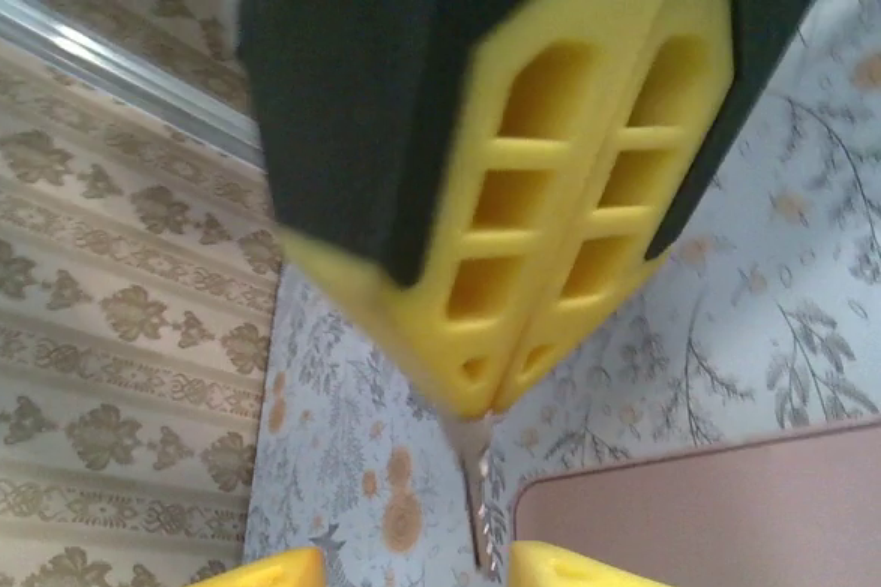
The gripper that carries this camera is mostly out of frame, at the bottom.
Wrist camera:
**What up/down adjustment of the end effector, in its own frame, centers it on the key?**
0.019m up.

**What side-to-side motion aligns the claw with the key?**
0.008m right.

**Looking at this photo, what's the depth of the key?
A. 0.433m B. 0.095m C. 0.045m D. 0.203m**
B

